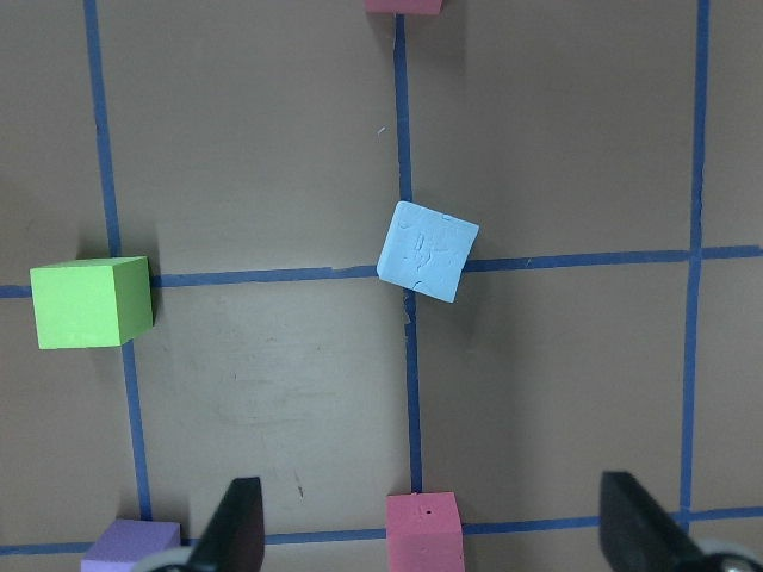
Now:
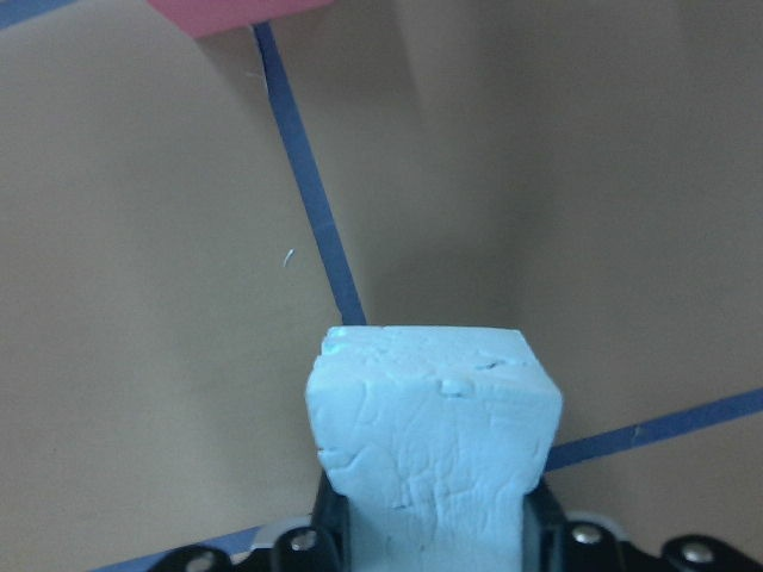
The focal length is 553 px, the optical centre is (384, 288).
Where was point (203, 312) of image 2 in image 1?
[331, 149]
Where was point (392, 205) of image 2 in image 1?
[440, 119]
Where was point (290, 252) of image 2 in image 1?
[382, 128]
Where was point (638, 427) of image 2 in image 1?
[530, 258]
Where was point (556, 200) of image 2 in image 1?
[517, 137]
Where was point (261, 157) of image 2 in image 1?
[382, 79]
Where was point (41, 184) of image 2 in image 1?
[267, 62]
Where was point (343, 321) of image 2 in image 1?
[401, 171]
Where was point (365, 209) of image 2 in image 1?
[426, 118]
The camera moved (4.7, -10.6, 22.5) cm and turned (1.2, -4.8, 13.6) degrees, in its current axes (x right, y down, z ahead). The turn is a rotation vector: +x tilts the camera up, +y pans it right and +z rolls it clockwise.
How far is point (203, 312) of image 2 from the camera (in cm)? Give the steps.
In image 1: (331, 149)
Lens distortion: small
With the camera's turn undone = (331, 149) rotated by (-1.2, 4.8, -13.6) degrees = (348, 173)
Disparity in x = 348 - 203 = 145 px
Pixels from centre = 348 - 384 = -36 px
Depth = (focal length * move right - pixels from centre * move ahead) / disparity = (553 * 4.7 - (-36) * 22.5) / 145 = (2599.1 - (-810)) / 145 = 3409.1 / 145 = 23.5 cm
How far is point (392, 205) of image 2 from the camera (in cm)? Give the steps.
In image 1: (440, 119)
Lens distortion: small
With the camera's turn undone = (440, 119) rotated by (-1.2, 4.8, -13.6) degrees = (446, 116)
Disparity in y = 116 - 205 = -89 px
Pixels from centre = 116 - 288 = -172 px
Depth = (focal length * move down - pixels from centre * move ahead) / disparity = (553 * (-10.6) - (-172) * 22.5) / (-89) = (-5861.8 - (-3870)) / (-89) = -1991.8 / (-89) = 22.4 cm
